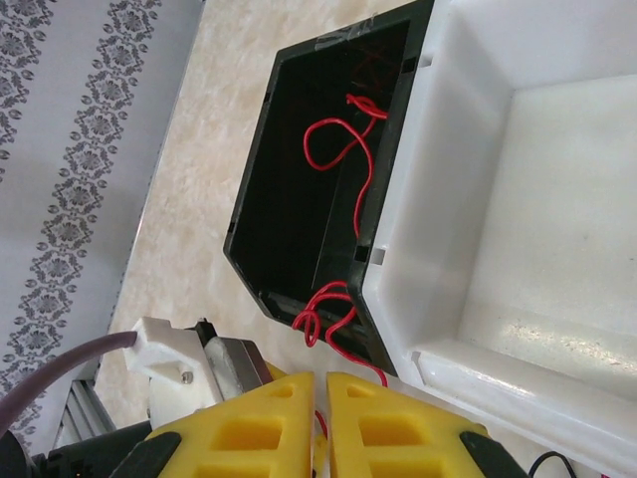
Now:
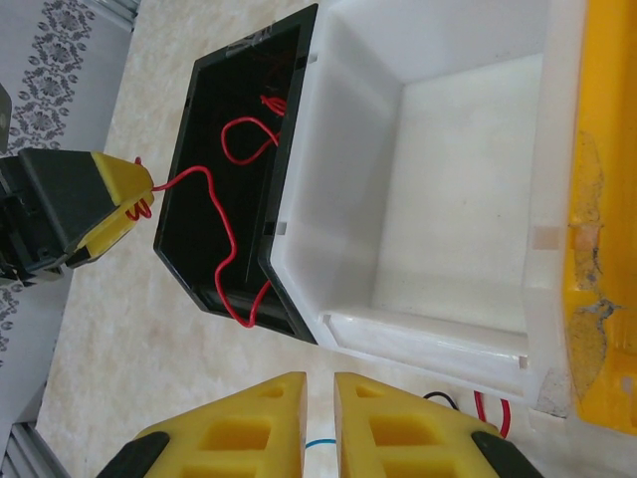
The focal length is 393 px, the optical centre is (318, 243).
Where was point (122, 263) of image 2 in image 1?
[183, 243]
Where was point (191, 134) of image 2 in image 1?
[271, 129]
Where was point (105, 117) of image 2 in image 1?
[170, 89]
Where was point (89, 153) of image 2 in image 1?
moved
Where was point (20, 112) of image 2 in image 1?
[92, 82]
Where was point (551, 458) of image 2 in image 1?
out of view
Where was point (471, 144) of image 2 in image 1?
[600, 171]
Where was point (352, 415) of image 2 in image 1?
on the gripper
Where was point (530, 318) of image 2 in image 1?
out of view
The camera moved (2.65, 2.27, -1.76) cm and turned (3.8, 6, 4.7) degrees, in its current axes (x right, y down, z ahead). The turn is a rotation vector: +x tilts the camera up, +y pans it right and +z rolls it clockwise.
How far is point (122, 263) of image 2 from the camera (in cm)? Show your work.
Match in image 1: (183, 243)
Lens distortion: small
Without the rotation = (183, 243) rotated by (-3.8, -6, -4.7) degrees = (136, 283)
Parallax in y = 283 − 263 = 20 px
Pixels from centre = 283 − 243 = 40 px
Depth = (focal length × move down − pixels from centre × move ahead) ÷ parallax = (393 × 2.27 − 40 × (-1.76)) ÷ 20 = (892.11 − (-70.4)) ÷ 20 = 962.51 ÷ 20 = 48.1 cm
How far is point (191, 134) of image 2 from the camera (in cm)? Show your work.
Match in image 1: (271, 129)
Lens distortion: small
Without the rotation = (271, 129) rotated by (-3.8, -6, -4.7) degrees = (222, 161)
Parallax in x = 222 − 191 = 31 px
Pixels from centre = 222 − 318 = -96 px
Depth = (focal length × move right − pixels from centre × move ahead) ÷ parallax = (393 × 2.65 − (-96) × (-1.76)) ÷ 31 = (1041.45 − 168.96) ÷ 31 = 872.49 ÷ 31 = 28.1 cm
